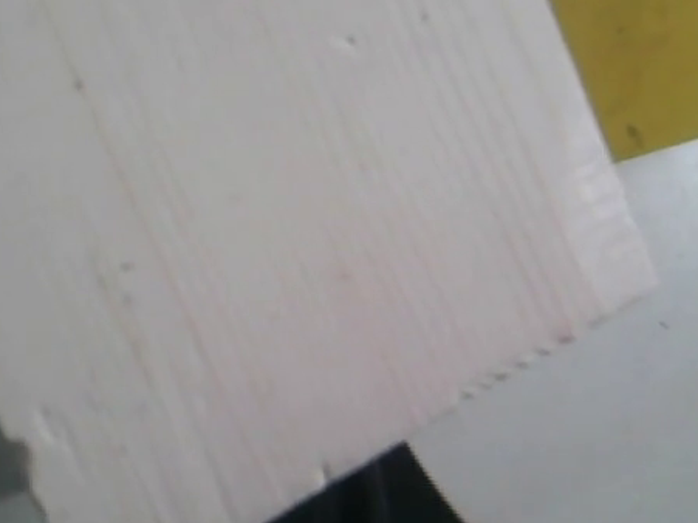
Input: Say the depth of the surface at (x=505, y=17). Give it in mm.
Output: approximately 86 mm
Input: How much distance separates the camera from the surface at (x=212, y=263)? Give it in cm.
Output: approximately 7.2 cm
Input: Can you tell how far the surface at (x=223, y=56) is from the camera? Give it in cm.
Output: approximately 7.4 cm
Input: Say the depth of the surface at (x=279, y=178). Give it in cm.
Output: approximately 7.5 cm
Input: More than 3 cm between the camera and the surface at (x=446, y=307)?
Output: yes
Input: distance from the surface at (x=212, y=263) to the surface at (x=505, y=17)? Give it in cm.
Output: approximately 4.4 cm
